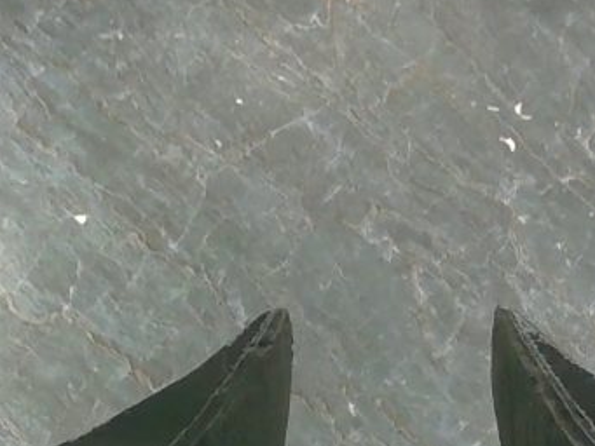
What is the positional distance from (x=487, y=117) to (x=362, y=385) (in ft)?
0.569

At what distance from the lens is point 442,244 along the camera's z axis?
39.0 cm

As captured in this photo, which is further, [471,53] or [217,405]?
[471,53]

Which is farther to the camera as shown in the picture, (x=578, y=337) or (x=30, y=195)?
(x=578, y=337)

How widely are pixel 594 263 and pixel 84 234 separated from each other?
0.270 meters

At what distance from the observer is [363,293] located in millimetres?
371

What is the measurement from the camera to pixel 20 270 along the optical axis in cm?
33.4

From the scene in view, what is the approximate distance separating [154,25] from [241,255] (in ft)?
0.409

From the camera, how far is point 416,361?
36.6 centimetres

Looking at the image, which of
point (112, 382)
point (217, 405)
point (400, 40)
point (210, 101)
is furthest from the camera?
point (400, 40)

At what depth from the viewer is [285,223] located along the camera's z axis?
0.372 metres

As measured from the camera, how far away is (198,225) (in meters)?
0.360

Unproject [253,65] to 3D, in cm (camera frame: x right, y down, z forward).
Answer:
(-2.1, -8.1, 39.5)

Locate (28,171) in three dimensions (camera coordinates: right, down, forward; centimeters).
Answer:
(-11.6, -2.2, 34.9)

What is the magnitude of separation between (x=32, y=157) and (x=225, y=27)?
0.118m

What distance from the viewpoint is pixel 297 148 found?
0.386 metres

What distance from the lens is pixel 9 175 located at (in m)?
0.346

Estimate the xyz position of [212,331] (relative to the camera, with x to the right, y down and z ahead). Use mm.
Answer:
(-37, 49, 346)

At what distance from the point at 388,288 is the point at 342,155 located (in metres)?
0.073

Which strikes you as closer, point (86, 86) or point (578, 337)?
point (86, 86)

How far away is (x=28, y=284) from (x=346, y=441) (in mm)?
154

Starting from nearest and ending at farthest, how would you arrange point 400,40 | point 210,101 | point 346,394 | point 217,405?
point 217,405
point 346,394
point 210,101
point 400,40

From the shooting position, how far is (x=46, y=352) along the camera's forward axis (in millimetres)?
326
